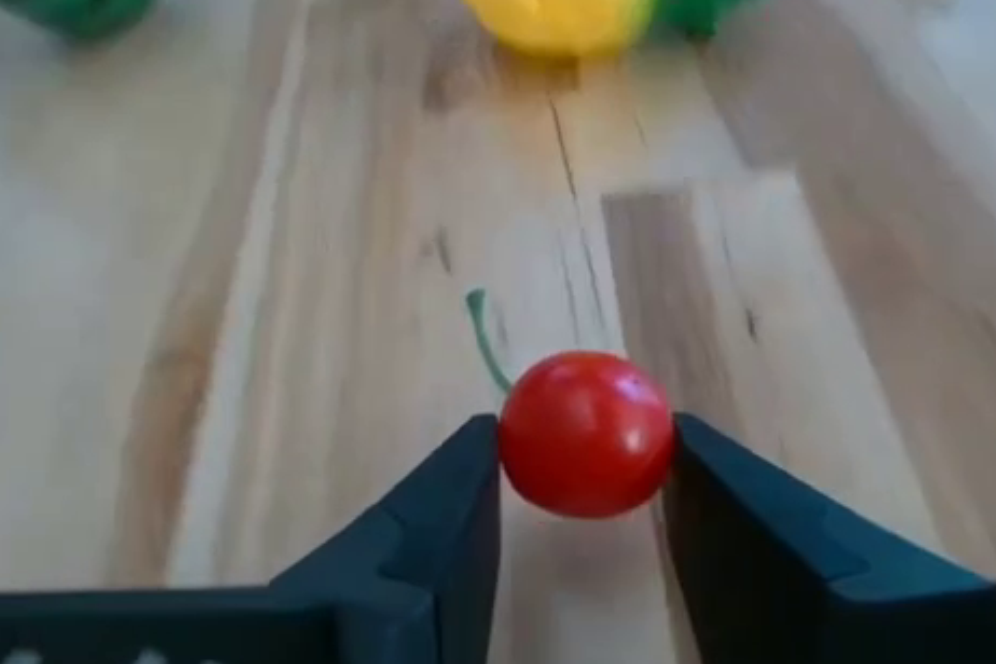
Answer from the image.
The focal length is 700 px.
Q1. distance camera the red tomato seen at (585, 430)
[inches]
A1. 3.6 in

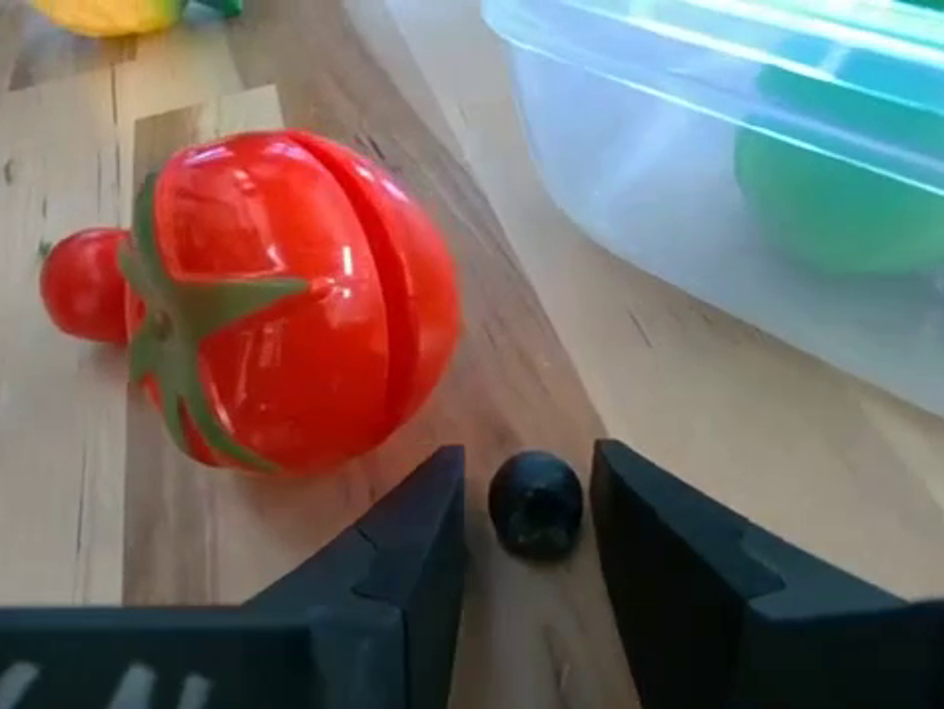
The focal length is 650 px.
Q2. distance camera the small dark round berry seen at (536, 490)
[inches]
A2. 4.0 in

